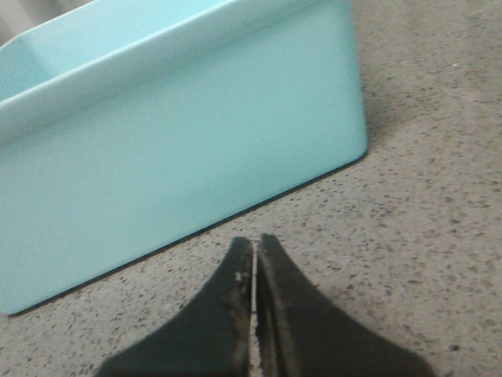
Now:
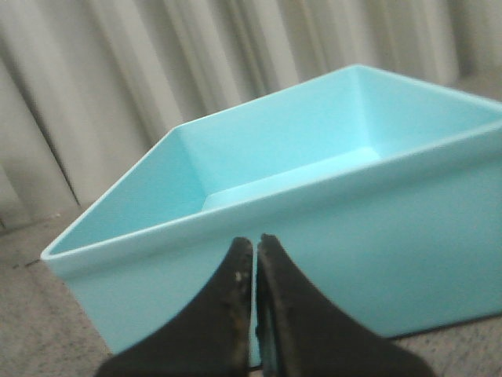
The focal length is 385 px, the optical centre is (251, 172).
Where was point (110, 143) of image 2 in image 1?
out of view
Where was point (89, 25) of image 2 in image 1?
out of view
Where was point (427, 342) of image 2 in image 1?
[291, 200]
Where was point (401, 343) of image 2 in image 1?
[268, 207]
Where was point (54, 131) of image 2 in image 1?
out of view
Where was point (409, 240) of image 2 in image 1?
[256, 98]
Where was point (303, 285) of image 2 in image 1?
on the gripper
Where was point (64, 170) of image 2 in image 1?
out of view
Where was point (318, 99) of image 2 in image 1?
out of view
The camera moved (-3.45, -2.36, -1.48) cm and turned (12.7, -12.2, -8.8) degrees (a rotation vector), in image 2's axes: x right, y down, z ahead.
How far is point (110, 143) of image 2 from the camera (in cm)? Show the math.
Same point in image 1: out of view, so can't triangulate
Depth by eye ≈ 69.5 cm
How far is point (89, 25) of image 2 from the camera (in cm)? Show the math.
Same point in image 1: out of view, so can't triangulate
Depth by eye ≈ 65.1 cm
